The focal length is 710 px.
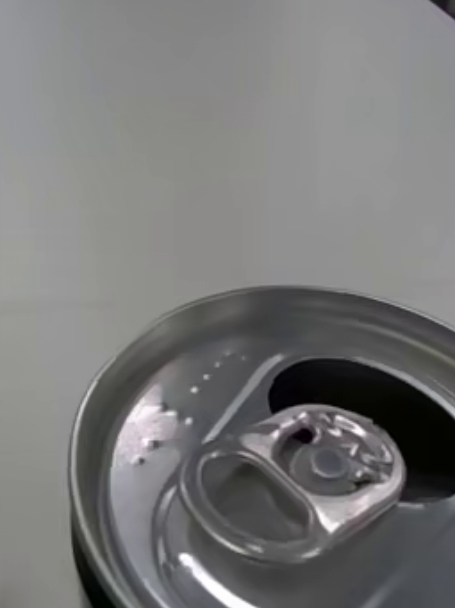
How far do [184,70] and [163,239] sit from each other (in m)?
0.167

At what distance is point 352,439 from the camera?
0.240 ft

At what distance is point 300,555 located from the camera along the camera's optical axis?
2.43 inches

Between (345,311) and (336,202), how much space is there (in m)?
0.226

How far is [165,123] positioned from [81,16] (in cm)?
16.0

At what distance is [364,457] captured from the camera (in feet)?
0.234

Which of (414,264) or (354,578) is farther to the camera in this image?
(414,264)

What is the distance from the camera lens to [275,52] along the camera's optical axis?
1.424 ft

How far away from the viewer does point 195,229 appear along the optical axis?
28.1 centimetres

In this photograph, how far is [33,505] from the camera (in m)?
0.177

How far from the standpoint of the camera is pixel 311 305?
87mm

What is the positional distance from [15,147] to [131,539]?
0.286 m

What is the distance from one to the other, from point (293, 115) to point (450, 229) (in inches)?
4.52

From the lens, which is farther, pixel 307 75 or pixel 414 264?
pixel 307 75

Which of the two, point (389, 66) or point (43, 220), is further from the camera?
point (389, 66)

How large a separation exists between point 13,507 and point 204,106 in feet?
0.822

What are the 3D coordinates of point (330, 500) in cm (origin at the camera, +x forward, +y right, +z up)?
(6.7, 1.0, -1.9)

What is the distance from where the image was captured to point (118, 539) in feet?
0.208

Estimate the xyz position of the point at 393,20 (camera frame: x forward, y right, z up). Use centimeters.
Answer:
(50.0, 11.5, 19.8)

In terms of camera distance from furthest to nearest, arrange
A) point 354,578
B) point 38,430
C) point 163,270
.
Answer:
point 163,270 > point 38,430 > point 354,578

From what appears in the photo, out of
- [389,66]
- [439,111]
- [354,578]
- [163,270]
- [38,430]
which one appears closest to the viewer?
[354,578]

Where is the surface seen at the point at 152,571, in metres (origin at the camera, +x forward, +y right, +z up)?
(0.061, -0.007, -0.024)

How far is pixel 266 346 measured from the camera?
0.082m
